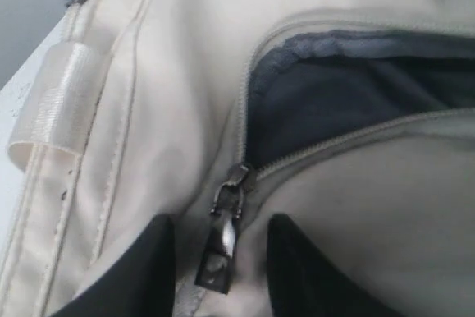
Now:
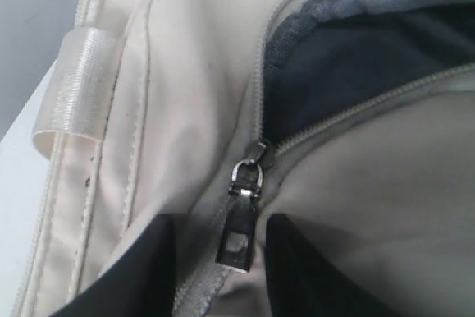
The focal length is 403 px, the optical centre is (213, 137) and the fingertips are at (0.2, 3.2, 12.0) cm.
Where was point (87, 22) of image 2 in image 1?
[73, 37]
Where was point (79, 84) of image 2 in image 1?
[62, 97]
